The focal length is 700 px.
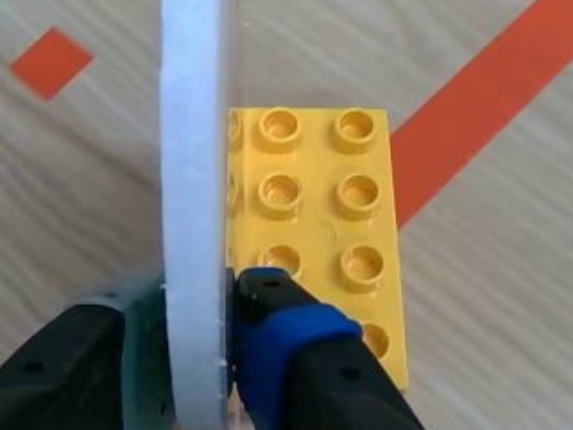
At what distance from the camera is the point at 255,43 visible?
7.96 inches

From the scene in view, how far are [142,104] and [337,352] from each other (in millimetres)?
123

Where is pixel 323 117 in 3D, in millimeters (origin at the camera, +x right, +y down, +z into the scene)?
(8, -21, 152)

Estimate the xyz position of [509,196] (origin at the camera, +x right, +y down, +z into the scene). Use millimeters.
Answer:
(54, -4, 171)

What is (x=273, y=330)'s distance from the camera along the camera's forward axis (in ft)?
0.325

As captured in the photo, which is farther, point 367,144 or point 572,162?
point 572,162

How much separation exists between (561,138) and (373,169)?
0.059 meters

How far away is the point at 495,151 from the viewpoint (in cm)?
17.7

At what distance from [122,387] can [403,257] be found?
0.085 meters

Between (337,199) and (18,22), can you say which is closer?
(337,199)

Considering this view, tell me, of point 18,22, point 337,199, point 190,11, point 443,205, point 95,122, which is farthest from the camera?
point 18,22

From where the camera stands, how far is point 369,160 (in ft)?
0.485

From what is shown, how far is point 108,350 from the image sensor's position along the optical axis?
95 millimetres

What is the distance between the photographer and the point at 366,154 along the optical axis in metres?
0.149

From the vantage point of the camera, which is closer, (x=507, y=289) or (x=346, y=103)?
(x=507, y=289)

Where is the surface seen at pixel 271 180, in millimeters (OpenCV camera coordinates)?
(-3, -7, 143)

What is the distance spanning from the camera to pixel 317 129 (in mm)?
151

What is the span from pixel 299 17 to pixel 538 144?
0.076 m

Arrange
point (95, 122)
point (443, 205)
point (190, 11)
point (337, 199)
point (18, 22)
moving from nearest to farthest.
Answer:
point (190, 11) < point (337, 199) < point (443, 205) < point (95, 122) < point (18, 22)

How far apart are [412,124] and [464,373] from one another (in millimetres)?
66

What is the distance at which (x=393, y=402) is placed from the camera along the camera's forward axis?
83 millimetres

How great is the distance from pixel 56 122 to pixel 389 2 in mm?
100

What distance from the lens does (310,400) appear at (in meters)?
0.088
